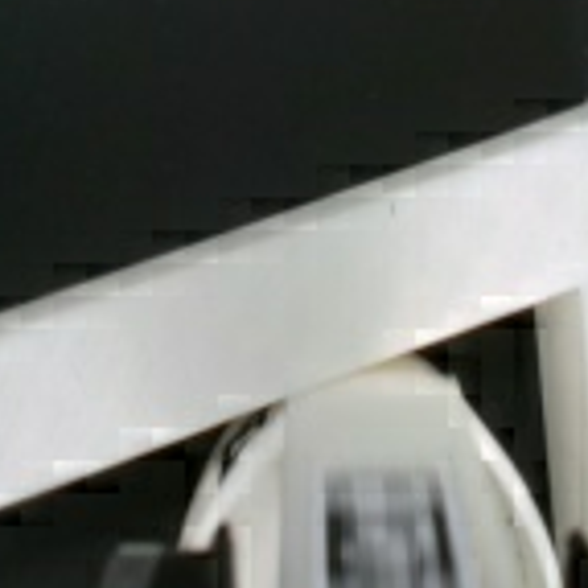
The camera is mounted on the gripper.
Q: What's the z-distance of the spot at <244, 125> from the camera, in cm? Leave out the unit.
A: 16.7
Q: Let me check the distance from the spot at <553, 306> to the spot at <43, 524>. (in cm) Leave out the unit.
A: 13.4
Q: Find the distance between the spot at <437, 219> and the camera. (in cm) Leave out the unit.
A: 14.2
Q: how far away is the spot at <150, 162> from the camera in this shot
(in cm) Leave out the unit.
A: 16.7
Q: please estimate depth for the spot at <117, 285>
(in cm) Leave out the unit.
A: 14.1
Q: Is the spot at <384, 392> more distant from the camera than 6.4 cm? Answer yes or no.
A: Yes
